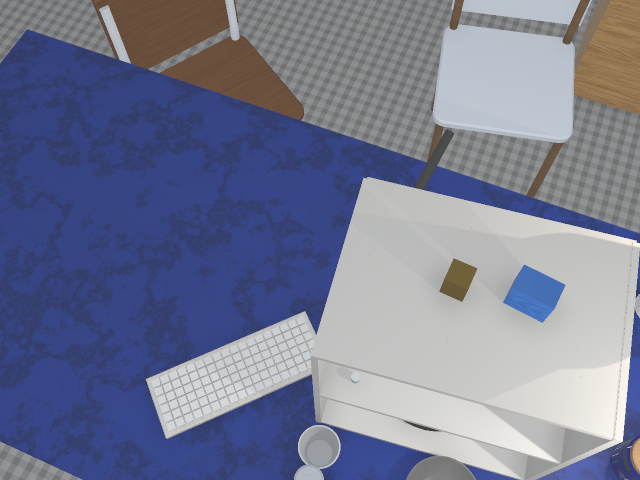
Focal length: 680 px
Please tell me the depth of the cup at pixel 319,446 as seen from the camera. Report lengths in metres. About 1.34 m.
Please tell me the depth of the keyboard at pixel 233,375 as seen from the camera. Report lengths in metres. About 1.39 m.
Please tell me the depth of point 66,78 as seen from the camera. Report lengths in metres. About 1.76 m.
